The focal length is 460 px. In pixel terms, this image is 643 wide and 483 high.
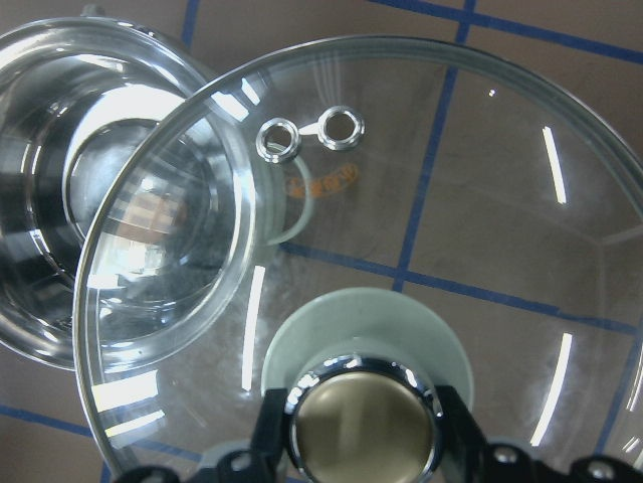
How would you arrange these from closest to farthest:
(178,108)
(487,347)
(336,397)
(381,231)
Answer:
(336,397)
(178,108)
(381,231)
(487,347)

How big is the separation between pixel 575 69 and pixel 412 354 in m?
0.378

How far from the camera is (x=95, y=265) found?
19.2 centimetres

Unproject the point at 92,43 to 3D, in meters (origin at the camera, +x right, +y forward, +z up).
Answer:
(-0.160, 0.315, 0.132)

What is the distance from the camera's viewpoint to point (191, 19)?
42.5cm

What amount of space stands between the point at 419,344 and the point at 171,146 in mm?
124

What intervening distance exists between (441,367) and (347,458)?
0.042 m

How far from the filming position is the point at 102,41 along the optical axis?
0.314 m

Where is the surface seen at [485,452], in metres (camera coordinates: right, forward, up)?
(0.038, 0.112, -0.052)

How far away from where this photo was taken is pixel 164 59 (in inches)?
12.17

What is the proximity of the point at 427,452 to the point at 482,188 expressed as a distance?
29.9cm

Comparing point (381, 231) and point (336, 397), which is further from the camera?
point (381, 231)

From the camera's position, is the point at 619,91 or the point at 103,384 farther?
the point at 619,91

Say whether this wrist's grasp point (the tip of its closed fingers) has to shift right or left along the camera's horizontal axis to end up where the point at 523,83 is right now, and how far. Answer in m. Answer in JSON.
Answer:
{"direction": "right", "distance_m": 0.064}

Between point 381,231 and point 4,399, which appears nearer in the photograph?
point 381,231

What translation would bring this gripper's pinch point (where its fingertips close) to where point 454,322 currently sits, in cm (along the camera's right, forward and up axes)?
(11.2, 28.9, -2.1)

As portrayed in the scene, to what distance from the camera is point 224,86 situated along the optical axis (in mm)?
184

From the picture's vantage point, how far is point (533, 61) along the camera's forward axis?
414 mm

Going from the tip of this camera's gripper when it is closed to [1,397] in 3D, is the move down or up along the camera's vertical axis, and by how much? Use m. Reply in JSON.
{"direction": "down", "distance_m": 0.108}

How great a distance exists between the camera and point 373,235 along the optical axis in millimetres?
396

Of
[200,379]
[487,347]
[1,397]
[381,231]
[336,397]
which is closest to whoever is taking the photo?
[336,397]

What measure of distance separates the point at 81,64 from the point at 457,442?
34.8cm

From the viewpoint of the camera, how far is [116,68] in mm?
344

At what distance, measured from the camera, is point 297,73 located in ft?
0.616

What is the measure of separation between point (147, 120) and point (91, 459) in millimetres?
361

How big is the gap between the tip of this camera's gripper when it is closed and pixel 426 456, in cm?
3.6

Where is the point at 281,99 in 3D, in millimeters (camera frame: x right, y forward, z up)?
(-19, 195, 59)
